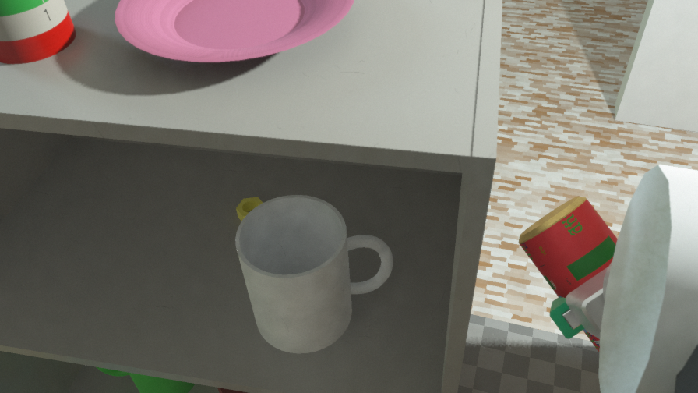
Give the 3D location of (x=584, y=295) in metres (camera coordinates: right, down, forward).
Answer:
(0.151, 0.064, 0.389)

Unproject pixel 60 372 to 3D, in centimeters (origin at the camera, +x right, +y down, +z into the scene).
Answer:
(-36.3, 22.1, 76.1)

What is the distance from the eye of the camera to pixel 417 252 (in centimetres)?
58.0

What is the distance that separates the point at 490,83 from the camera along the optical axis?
0.32 meters

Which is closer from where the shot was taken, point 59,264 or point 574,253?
point 574,253

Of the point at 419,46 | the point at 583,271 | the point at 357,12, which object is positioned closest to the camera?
the point at 419,46

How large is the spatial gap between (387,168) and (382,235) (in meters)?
0.10

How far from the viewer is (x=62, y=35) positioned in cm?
36.0

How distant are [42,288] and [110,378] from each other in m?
0.27

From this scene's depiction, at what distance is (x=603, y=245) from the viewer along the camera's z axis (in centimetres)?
47.4

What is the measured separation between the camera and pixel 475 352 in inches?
31.78

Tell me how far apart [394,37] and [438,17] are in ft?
0.12

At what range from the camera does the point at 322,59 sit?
0.34 metres

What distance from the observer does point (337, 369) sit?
19.49 inches

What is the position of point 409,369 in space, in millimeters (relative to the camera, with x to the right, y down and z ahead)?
(49, 141, 492)

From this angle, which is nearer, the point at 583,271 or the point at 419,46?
the point at 419,46

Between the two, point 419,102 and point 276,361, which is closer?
point 419,102

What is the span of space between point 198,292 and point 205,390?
27.3cm

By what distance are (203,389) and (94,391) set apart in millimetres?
142

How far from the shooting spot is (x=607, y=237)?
0.48 meters

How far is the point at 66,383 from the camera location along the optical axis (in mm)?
777

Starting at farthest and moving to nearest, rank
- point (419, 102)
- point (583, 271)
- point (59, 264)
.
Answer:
point (59, 264), point (583, 271), point (419, 102)
